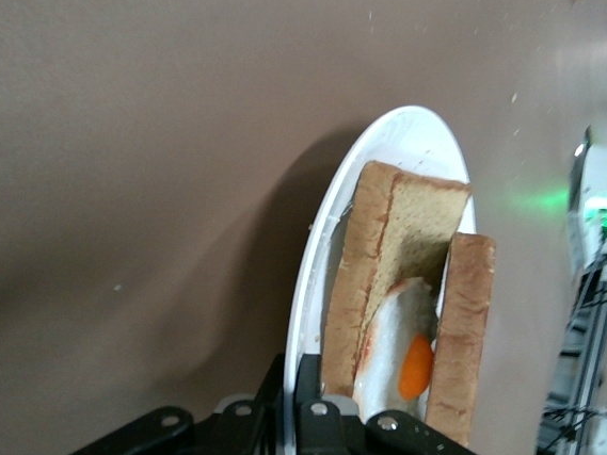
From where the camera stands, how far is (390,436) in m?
0.10

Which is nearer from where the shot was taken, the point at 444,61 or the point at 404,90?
the point at 404,90

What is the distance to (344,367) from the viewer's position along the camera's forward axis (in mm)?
168

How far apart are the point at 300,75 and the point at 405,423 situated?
0.16 m

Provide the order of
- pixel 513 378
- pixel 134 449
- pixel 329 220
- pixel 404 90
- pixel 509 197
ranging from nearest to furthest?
1. pixel 134 449
2. pixel 329 220
3. pixel 404 90
4. pixel 509 197
5. pixel 513 378

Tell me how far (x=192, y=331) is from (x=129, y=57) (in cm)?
10.4

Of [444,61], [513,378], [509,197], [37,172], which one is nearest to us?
[37,172]

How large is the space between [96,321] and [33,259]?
2.9cm

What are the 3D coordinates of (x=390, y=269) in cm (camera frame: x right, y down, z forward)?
(3.9, 1.8, 18.1)

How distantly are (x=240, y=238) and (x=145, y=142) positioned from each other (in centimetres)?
5.5

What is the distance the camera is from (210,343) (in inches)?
6.79

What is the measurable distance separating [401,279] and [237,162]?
3.56 inches

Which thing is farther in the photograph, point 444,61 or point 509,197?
point 509,197

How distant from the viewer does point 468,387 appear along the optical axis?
16.6cm

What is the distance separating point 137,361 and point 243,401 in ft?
0.17

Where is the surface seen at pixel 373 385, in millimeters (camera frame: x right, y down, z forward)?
(31, 70, 183)

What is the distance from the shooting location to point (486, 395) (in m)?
0.42

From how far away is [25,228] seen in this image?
4.88 inches

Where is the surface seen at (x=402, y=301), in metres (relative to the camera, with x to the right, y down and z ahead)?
(0.046, 0.034, 0.190)

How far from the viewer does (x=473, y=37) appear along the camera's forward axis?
340 millimetres

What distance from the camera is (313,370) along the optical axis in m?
0.15

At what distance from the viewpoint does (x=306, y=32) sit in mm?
201

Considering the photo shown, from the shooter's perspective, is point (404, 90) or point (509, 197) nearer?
point (404, 90)
